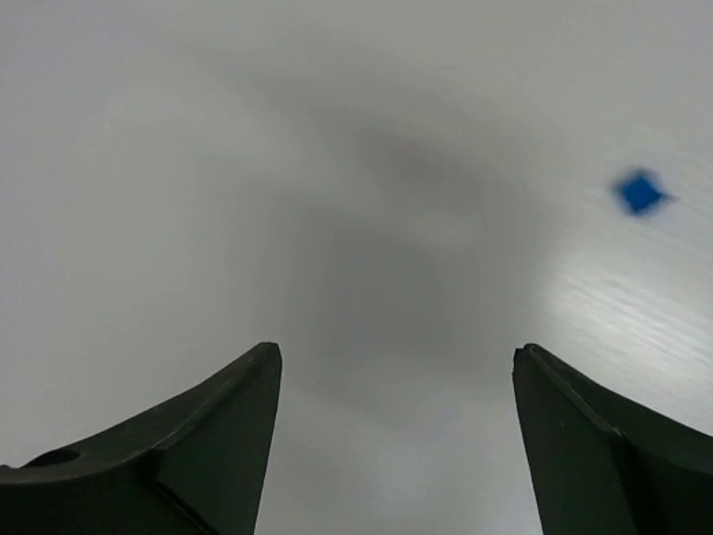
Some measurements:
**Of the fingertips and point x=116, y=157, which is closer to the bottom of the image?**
The fingertips.

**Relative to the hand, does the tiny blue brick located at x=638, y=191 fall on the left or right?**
Right.

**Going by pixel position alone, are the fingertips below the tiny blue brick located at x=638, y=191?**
Yes.

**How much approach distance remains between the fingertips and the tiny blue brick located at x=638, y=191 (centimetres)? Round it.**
10 centimetres.

